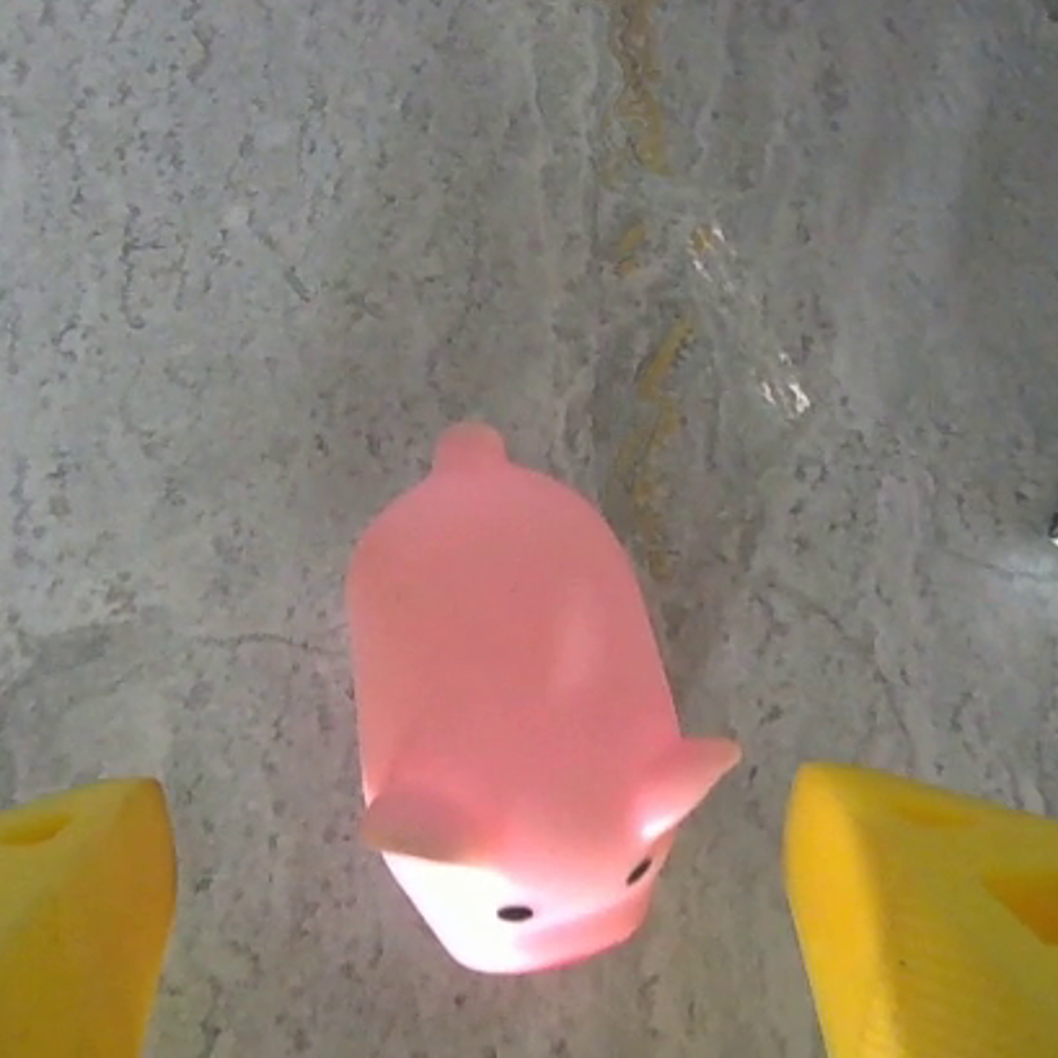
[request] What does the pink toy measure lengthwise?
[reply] Approx. 0.045 m.
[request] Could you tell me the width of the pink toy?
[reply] Approx. 0.030 m.
